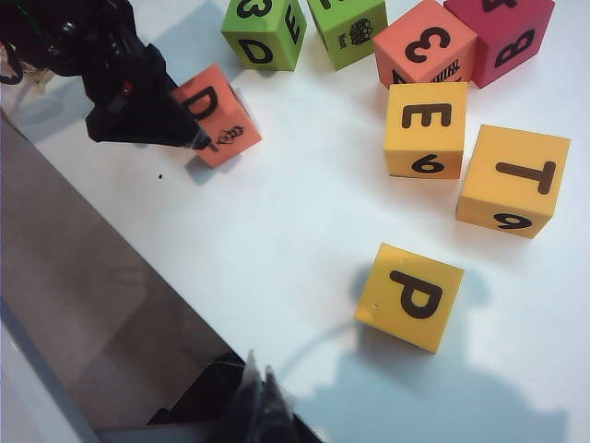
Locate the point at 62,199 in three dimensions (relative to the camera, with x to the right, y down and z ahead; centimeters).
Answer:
(-80.2, -6.8, 142.0)

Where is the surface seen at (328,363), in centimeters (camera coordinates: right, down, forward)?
(2.0, 10.1, 29.6)

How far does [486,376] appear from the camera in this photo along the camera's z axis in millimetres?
268

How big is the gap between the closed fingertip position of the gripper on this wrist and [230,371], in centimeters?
93.7

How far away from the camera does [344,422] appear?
28.2 centimetres

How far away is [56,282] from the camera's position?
1323mm

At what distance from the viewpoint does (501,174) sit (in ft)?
0.835

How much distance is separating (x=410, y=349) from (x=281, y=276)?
4.23 inches

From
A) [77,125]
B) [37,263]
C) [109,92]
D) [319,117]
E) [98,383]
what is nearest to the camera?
[109,92]

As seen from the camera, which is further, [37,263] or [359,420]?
[37,263]

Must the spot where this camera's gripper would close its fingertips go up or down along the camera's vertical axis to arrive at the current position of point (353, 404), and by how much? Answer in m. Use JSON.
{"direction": "down", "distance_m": 0.087}

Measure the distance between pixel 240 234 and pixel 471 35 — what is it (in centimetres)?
22.4

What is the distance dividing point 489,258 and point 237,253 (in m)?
0.188

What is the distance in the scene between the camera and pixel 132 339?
3.928 ft

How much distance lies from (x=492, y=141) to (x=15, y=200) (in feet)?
5.438

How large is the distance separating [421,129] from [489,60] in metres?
0.078

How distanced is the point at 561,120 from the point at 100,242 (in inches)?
51.82

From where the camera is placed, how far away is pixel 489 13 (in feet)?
0.945

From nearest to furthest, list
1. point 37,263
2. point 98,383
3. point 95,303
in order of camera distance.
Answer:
point 98,383, point 95,303, point 37,263

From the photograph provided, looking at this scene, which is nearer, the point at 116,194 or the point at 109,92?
the point at 109,92

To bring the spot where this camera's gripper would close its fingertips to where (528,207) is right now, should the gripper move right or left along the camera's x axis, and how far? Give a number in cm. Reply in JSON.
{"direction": "right", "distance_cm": 14.2}

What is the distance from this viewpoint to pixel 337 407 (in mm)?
286

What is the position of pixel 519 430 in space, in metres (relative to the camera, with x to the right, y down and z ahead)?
(0.133, 0.128, 0.255)

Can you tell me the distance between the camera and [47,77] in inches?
18.27

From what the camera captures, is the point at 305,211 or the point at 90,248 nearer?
the point at 305,211

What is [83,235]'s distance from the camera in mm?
1349

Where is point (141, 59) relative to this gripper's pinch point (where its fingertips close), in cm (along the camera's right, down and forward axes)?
(-7.6, -12.3, 12.9)
